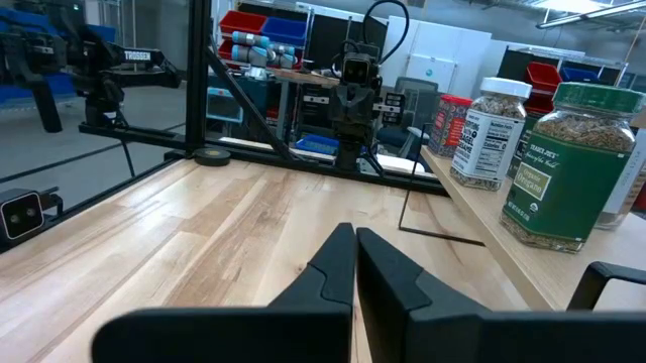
Query: If the red lid at 451,99 were knocked straight sideways toward the farther of the photo's left and right edges, which edge would it head for, right or left? Return JSON.
Result: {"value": "left"}
Query: With only the camera's flash lighting them and equally reflective surfaces, which should I tell someone will look dimmer, the red lid at 451,99 or the green lid at 611,99? Return JSON.
Result: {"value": "the red lid"}
